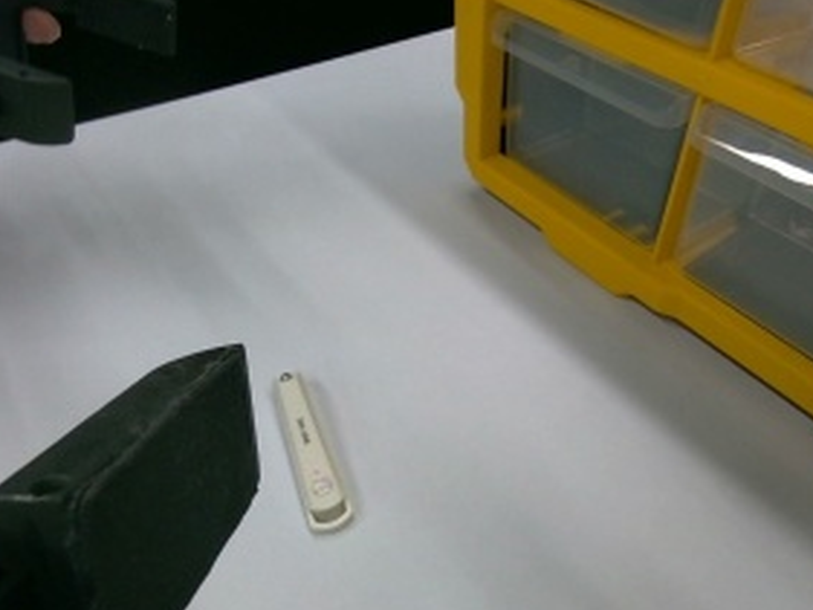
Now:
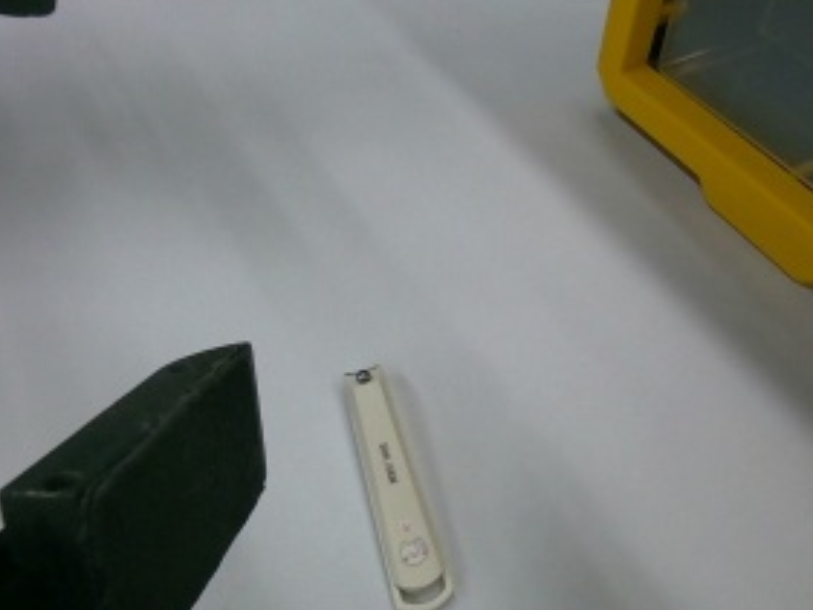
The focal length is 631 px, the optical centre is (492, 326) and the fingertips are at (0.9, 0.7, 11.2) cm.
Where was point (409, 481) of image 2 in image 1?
[319, 442]
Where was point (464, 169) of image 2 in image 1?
[365, 237]
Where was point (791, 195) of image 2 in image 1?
[600, 234]
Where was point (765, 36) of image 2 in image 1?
[588, 128]
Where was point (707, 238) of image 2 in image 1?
[550, 271]
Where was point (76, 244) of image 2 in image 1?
[68, 308]
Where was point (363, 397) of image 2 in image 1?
[285, 390]
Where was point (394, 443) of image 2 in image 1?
[308, 418]
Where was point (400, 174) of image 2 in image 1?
[317, 244]
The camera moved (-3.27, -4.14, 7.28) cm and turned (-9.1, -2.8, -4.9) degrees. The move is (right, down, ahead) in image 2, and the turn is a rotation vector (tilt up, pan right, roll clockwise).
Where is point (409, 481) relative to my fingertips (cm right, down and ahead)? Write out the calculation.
Same point in image 1: (319, 442)
Lens distortion: small
With the camera's turn undone = (319, 442) rotated by (9.1, 2.8, 4.9) degrees = (349, 326)
Shift in y = 326 - 481 = -155 px
Pixels from centre = 326 - 326 = 0 px
Depth = (focal length * move down - pixels from centre * move ahead) / shift = (631 * (-4.14) - 0 * 7.28) / (-155) = (-2612.34 - 0) / (-155) = -2612.34 / (-155) = 16.9 cm
Right of the camera = (x - centre x) * depth / focal length = (409 - 492) * 16.9 / 631 = -2.2 cm
Down from the camera = (y - centre y) * depth / focal length = (481 - 326) * 16.9 / 631 = 4.2 cm
Offset = (right, down, depth) - fingertips = (-2.2, 4.2, 16.9) - (0.9, 0.7, 11.2) = (-3.1, 3.5, 5.7) cm
Between the fingers? no
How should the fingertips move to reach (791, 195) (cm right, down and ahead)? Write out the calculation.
Same point in image 1: (600, 234)
Lens distortion: small
With the camera's turn undone = (600, 234) rotated by (9.1, 2.8, 4.9) degrees = (649, 138)
Shift in x = 649 - 791 = -142 px
Pixels from centre = 649 - 492 = 157 px
Depth = (focal length * move right - pixels from centre * move ahead) / shift = (631 * (-3.27) - 157 * 7.28) / (-142) = (-2063.37 - 1142.96) / (-142) = -3206.33 / (-142) = 22.6 cm
Right of the camera = (x - centre x) * depth / focal length = (791 - 492) * 22.6 / 631 = 10.7 cm
Down from the camera = (y - centre y) * depth / focal length = (195 - 326) * 22.6 / 631 = -4.7 cm
Offset = (right, down, depth) - fingertips = (10.7, -4.7, 22.6) - (0.9, 0.7, 11.2) = (9.8, -5.4, 11.4) cm
Between the fingers? no
